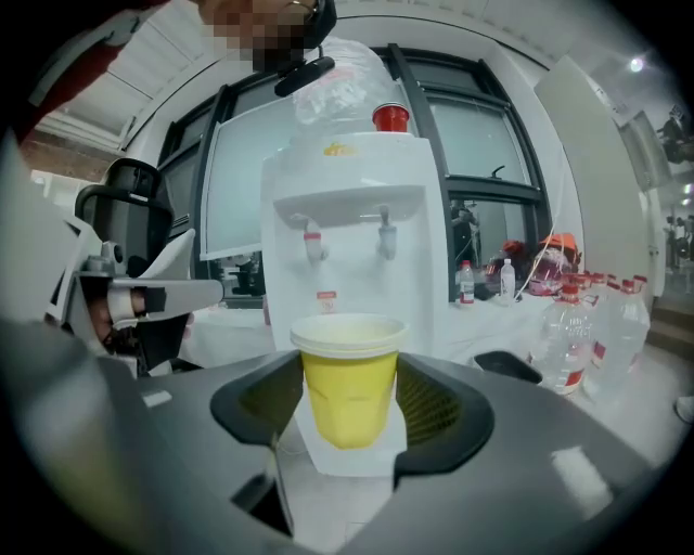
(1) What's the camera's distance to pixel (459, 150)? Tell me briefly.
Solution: Roughly 80.4 centimetres.
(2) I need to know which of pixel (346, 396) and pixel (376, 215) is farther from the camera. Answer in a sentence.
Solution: It would be pixel (376, 215).
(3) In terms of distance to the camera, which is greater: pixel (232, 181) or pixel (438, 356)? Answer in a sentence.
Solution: Pixel (232, 181) is farther.
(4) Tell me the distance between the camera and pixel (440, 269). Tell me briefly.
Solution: 23.0 centimetres.
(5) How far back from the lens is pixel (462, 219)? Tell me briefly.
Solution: 87.7 centimetres.
